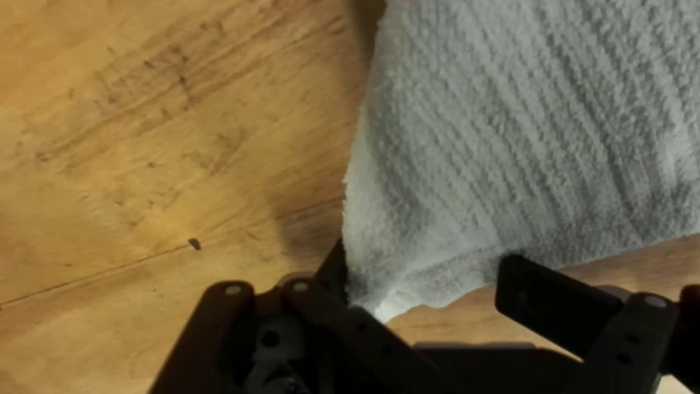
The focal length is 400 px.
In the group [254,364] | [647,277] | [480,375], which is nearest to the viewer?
[480,375]

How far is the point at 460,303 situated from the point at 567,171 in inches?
2.68

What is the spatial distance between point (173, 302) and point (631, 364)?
0.175m

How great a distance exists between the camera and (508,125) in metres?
0.112

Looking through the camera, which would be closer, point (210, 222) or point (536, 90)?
point (536, 90)

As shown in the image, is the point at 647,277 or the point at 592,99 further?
the point at 647,277

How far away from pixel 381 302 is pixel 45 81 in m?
0.140

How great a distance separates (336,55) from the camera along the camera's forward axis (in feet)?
0.360

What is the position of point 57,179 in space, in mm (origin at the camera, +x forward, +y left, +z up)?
(156, 114, 8)

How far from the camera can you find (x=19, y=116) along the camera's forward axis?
0.143 m

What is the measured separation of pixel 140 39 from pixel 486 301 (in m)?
0.148

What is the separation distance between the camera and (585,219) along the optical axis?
0.407 ft

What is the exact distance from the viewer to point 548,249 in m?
0.134

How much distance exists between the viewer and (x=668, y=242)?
12.8 cm

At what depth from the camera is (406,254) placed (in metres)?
0.135

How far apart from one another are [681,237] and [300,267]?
0.129 m

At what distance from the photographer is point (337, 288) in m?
0.129

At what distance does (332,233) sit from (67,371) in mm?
210

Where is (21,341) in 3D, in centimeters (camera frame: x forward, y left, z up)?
(23.2, 19.0, -8.2)

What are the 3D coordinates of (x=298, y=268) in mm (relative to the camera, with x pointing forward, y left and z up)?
(160, 21, -27)

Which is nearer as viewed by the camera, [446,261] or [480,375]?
[480,375]

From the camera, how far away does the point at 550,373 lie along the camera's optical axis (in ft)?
0.287

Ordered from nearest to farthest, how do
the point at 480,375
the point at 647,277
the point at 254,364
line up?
the point at 480,375 → the point at 254,364 → the point at 647,277
